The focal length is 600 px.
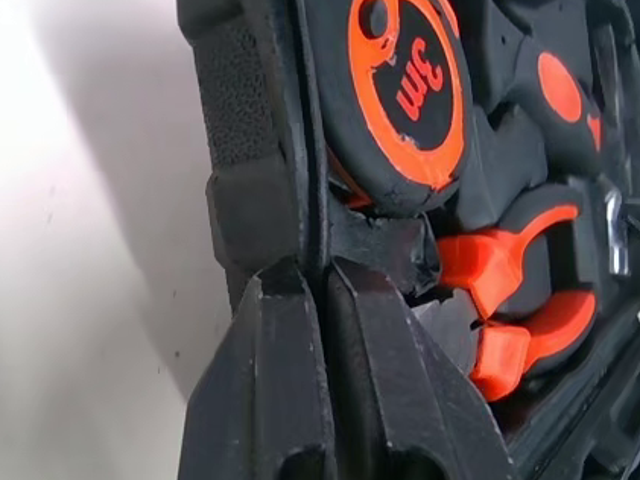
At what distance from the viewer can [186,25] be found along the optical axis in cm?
10.6

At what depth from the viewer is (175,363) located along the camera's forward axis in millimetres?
133

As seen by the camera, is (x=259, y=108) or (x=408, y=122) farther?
(x=408, y=122)

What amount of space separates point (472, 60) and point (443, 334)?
0.219 feet

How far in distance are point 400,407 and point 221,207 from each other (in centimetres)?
5.0

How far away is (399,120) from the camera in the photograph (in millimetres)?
114

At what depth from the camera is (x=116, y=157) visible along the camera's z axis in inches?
5.85

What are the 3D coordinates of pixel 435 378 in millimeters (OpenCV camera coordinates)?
(13, 16, 69)

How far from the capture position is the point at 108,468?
0.112m

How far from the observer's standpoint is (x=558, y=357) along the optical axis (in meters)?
0.163

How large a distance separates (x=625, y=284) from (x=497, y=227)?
8.7 centimetres

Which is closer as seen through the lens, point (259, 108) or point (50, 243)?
point (259, 108)

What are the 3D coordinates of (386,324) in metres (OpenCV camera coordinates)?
(0.008, 0.011, 0.076)

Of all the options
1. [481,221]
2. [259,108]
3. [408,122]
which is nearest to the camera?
[259,108]

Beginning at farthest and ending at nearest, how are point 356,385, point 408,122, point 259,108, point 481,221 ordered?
point 481,221 > point 408,122 > point 259,108 > point 356,385

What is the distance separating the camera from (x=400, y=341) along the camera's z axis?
0.240ft

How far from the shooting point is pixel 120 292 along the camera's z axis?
0.132 meters

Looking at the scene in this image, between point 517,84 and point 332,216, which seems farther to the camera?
point 517,84

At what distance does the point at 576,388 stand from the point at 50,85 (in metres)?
0.160

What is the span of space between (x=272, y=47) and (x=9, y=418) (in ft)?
0.267

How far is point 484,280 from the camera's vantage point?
140 mm

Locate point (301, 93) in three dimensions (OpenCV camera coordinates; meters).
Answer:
(-0.003, -0.023, 0.093)

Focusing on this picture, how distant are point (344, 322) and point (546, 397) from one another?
0.099 meters
